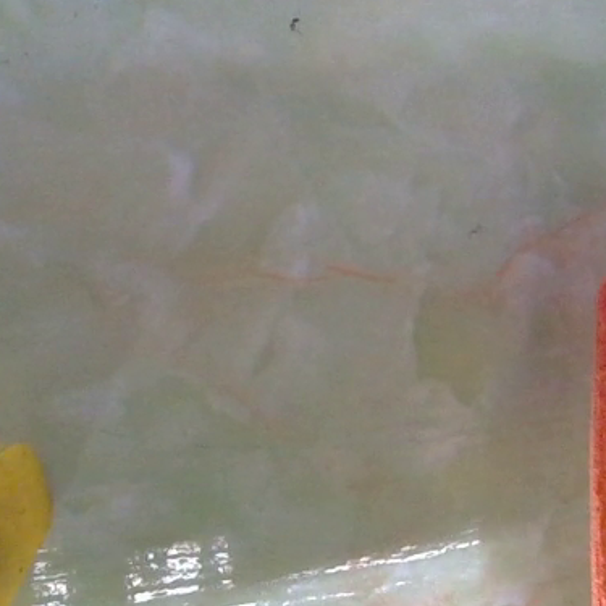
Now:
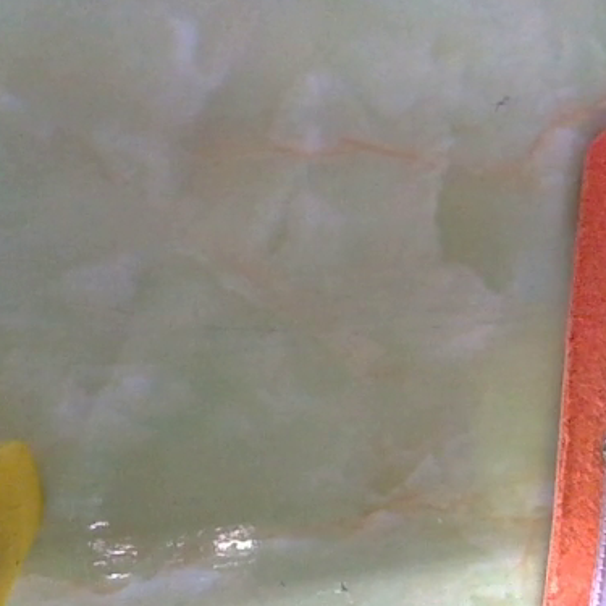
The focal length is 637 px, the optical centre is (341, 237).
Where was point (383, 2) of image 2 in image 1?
[368, 139]
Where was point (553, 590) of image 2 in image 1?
out of view
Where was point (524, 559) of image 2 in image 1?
out of view
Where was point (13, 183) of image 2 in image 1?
[6, 309]
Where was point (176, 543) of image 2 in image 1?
out of view
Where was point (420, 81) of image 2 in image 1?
[400, 212]
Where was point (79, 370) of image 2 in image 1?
[66, 492]
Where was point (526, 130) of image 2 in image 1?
[495, 255]
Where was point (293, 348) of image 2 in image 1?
[276, 463]
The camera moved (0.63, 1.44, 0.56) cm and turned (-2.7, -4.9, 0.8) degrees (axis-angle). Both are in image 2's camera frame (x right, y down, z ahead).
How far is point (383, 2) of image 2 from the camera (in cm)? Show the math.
Same point in image 1: (368, 139)
Lens distortion: small
Without the rotation = (368, 139) rotated by (2.7, 4.9, -0.8) degrees = (422, 106)
Disparity in y = 106 - 2 = 104 px
Pixels from centre = 106 - 237 = -131 px
Depth = (focal length · move down - pixels from centre · move ahead) / disparity = (637 · 1.44 - (-131) · 0.56) / 104 = (917.28 - (-73.36)) / 104 = 990.64 / 104 = 9.5 cm
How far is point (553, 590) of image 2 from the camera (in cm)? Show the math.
Same point in image 1: out of view, so can't triangulate
Estimated depth ≈ 10.5 cm
